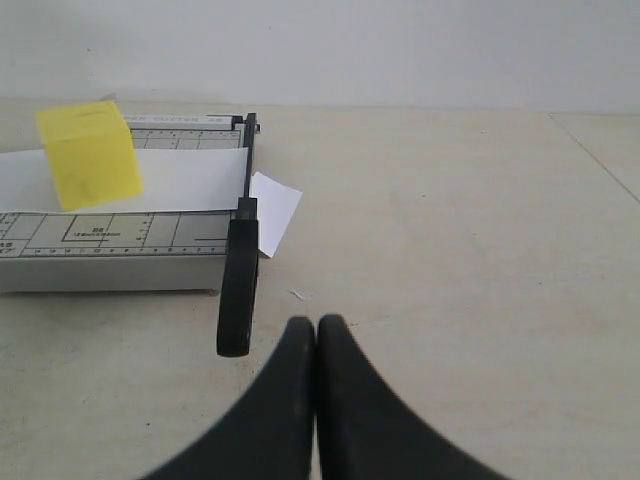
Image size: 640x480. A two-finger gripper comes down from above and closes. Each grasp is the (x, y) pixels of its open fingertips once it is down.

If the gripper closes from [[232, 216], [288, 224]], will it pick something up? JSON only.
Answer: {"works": false, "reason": "off_balance"}

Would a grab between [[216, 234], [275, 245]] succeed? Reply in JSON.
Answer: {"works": true}

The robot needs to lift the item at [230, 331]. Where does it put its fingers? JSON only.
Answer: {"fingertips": [[212, 276], [277, 276]]}

